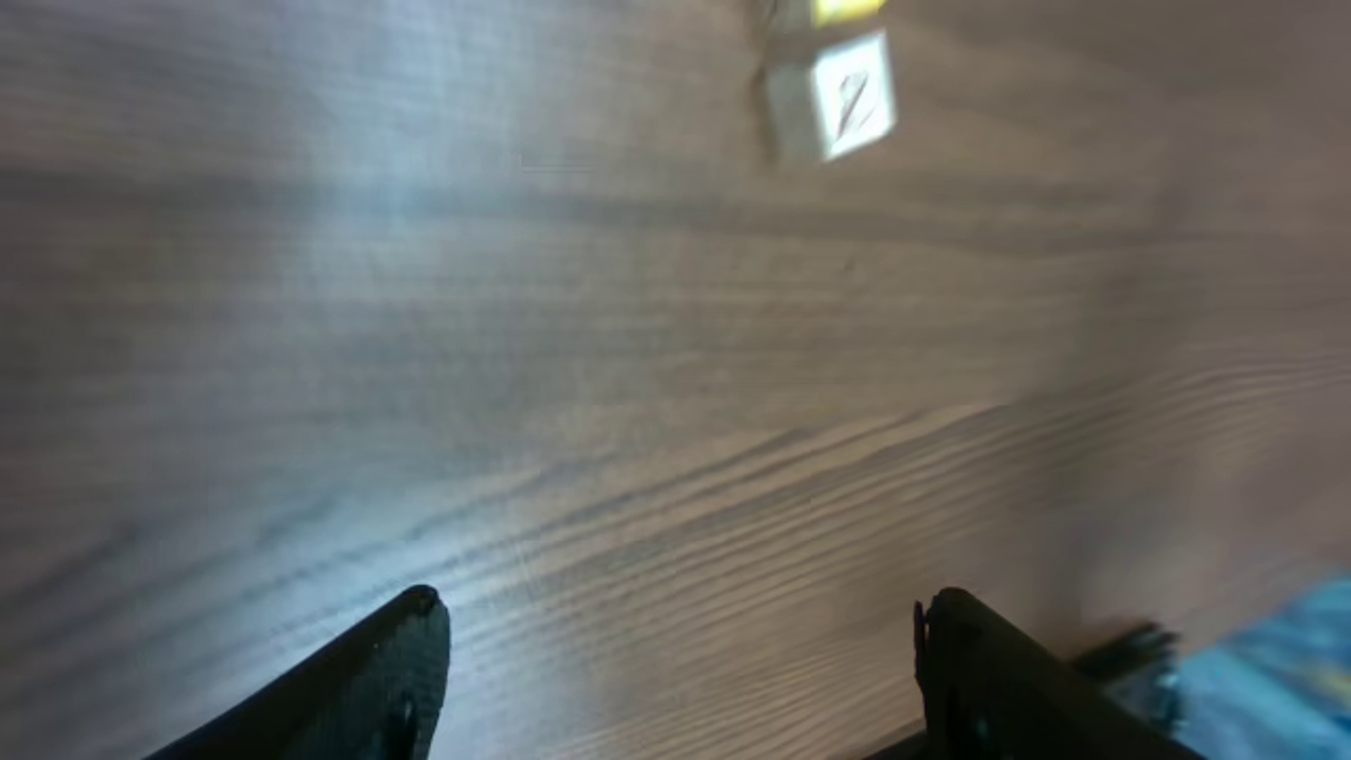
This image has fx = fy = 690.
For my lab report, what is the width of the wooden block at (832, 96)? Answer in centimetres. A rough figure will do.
4 cm
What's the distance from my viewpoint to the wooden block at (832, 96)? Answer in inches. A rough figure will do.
9 in
